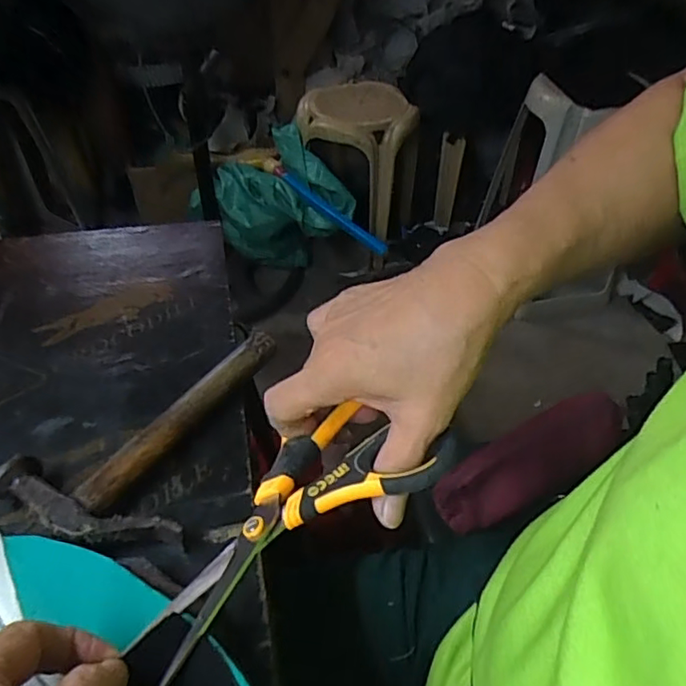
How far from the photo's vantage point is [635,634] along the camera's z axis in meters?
0.18

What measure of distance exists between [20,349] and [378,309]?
300mm

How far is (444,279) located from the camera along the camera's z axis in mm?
275

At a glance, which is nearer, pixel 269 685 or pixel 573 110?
pixel 269 685

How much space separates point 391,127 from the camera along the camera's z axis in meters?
1.42

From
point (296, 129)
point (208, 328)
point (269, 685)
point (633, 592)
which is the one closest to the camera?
point (633, 592)

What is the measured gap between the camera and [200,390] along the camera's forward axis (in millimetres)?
376

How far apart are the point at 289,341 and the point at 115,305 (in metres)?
1.06

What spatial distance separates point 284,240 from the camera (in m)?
1.57

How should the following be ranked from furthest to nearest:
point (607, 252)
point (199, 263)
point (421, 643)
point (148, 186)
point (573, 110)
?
point (148, 186), point (573, 110), point (199, 263), point (421, 643), point (607, 252)

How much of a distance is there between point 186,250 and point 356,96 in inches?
47.50

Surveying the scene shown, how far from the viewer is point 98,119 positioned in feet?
5.49

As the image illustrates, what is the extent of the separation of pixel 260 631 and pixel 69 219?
6.012 feet

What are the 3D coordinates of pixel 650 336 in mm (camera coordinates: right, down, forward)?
(805, -16, 1481)

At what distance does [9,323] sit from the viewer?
1.474 feet

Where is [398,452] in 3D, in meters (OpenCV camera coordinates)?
(0.027, 0.054, 0.277)

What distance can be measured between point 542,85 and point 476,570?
3.799ft

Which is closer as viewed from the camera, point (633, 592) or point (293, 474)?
point (633, 592)

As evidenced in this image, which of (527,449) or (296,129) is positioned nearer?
(527,449)

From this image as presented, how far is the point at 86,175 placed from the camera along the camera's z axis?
1.76 metres

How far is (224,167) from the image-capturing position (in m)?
1.61

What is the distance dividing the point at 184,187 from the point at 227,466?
1.55 meters

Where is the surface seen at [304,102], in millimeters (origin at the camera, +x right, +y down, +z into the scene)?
(-103, -651, 1534)
